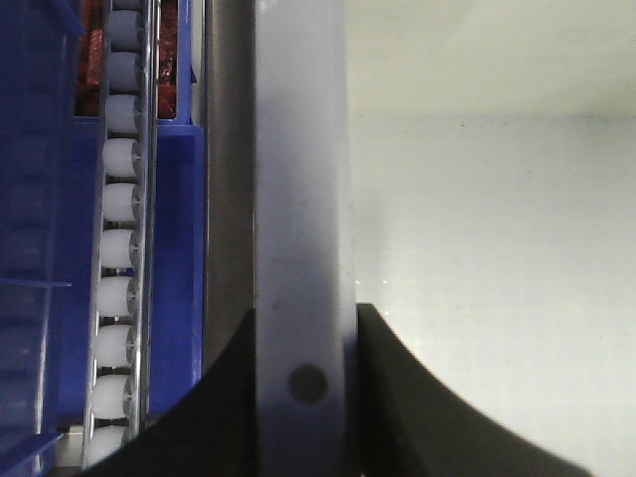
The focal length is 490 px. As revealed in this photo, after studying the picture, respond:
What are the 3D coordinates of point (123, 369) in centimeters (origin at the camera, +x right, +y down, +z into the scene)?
(-13.5, 11.5, 36.6)

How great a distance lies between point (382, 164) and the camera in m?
0.322

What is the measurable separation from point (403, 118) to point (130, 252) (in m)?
0.222

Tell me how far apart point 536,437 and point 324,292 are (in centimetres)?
28.7

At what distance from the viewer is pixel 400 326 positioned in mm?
316

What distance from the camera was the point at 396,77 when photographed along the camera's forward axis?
275 millimetres

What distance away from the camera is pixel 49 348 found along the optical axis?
34.8cm

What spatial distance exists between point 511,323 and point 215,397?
0.859 ft

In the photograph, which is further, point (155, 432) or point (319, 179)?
point (319, 179)

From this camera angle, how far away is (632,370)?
31.4 centimetres

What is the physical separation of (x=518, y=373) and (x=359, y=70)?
20.7cm

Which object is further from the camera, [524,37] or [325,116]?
[524,37]

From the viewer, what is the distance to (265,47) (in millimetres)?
97

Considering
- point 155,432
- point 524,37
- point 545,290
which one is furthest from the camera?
point 545,290

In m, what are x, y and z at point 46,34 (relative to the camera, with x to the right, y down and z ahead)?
(-0.188, -0.130, 0.359)

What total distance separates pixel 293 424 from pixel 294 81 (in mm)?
63

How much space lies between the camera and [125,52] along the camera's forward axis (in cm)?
40.3

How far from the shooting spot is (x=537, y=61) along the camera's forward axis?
0.257 meters

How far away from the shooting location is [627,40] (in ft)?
0.805

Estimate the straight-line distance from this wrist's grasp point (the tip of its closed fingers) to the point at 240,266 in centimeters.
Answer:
20.6

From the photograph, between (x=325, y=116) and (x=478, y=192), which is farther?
(x=478, y=192)

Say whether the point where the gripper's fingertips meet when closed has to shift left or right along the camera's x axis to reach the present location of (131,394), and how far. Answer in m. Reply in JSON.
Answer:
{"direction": "left", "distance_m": 0.127}

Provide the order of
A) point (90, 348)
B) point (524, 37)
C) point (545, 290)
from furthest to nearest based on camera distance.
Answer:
1. point (90, 348)
2. point (545, 290)
3. point (524, 37)

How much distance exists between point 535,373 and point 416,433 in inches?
10.71

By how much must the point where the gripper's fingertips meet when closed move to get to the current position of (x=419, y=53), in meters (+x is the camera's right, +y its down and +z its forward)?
(0.057, -0.112, 0.131)

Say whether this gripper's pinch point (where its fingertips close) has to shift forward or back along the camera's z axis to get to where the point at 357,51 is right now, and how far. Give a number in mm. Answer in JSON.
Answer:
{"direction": "forward", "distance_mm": 132}

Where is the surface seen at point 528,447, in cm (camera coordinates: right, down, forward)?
(3.1, 3.3, 6.9)
